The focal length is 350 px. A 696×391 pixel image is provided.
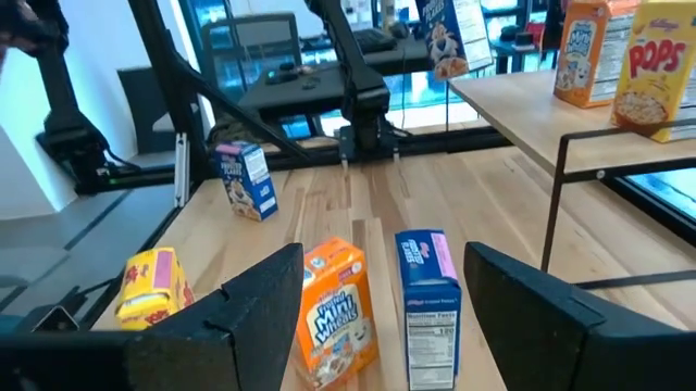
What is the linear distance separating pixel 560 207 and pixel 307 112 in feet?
2.500

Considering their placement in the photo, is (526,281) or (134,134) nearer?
(526,281)

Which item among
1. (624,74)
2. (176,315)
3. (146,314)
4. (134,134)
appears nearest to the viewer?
(176,315)

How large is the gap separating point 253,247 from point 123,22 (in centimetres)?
357.8

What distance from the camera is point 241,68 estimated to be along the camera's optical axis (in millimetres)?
1686

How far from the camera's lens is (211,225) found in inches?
23.56

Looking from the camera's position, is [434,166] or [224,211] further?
[434,166]

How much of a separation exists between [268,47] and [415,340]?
1.668m

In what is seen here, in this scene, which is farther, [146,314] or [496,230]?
[496,230]

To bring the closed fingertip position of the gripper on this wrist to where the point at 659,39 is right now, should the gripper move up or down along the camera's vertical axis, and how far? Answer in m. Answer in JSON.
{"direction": "up", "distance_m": 0.165}

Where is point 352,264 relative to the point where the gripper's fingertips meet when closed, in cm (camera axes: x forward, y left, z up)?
(17.6, 1.3, -3.6)

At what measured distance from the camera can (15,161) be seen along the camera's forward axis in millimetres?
2430

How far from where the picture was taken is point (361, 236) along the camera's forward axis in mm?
521

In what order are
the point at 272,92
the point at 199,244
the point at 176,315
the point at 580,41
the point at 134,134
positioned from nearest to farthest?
1. the point at 176,315
2. the point at 580,41
3. the point at 199,244
4. the point at 272,92
5. the point at 134,134

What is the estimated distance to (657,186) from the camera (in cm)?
51.4

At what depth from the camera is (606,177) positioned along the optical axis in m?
0.319

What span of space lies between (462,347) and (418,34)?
1228 millimetres

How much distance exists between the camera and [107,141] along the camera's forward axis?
2.518 ft

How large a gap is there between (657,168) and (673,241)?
0.615 ft

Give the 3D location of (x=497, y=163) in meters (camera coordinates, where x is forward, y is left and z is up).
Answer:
(0.679, -0.271, 0.064)

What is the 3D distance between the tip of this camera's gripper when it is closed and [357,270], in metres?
0.185

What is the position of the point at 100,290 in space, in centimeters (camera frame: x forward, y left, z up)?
(46.4, 33.8, -12.5)

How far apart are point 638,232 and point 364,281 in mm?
395

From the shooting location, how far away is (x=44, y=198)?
258.7cm

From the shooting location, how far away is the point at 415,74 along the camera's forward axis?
1096mm

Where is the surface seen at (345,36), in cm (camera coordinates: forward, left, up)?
(69.8, 2.2, 31.7)

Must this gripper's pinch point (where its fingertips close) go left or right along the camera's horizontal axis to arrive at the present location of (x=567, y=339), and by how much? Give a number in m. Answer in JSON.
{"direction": "right", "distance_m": 0.027}
